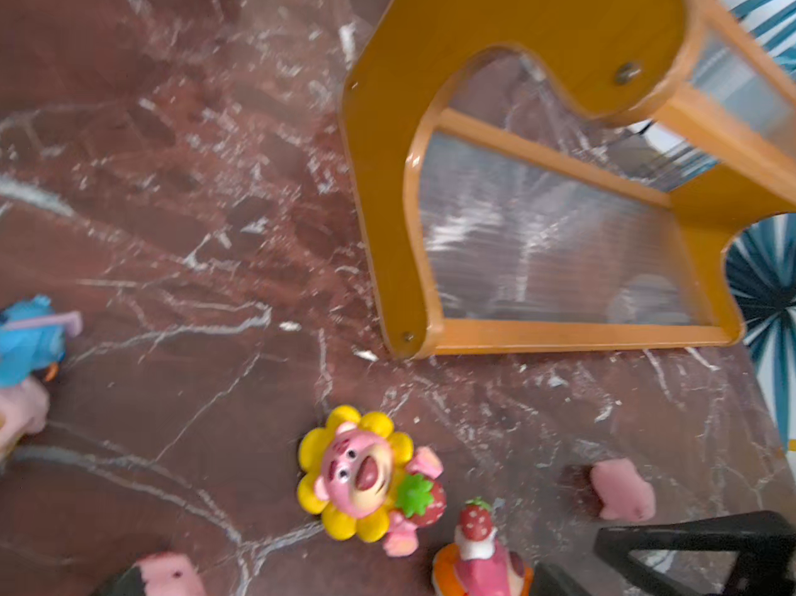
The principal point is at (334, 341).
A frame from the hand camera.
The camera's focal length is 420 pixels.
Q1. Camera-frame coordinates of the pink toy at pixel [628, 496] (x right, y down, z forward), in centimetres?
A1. [20.8, 10.1, 30.0]

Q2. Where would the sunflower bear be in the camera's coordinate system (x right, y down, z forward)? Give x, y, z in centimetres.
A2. [1.6, 6.1, 18.9]

